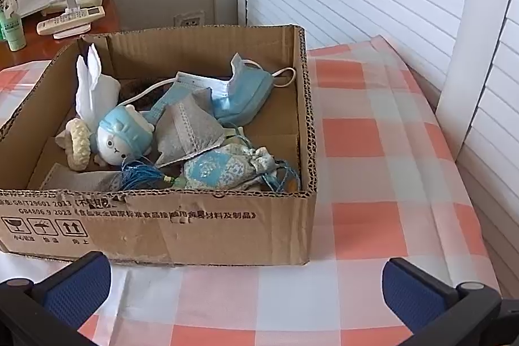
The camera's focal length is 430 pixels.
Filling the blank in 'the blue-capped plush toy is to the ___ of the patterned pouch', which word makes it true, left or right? left
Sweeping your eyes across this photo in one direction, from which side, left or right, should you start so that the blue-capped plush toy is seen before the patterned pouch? left
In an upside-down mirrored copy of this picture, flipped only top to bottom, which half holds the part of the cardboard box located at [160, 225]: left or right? left
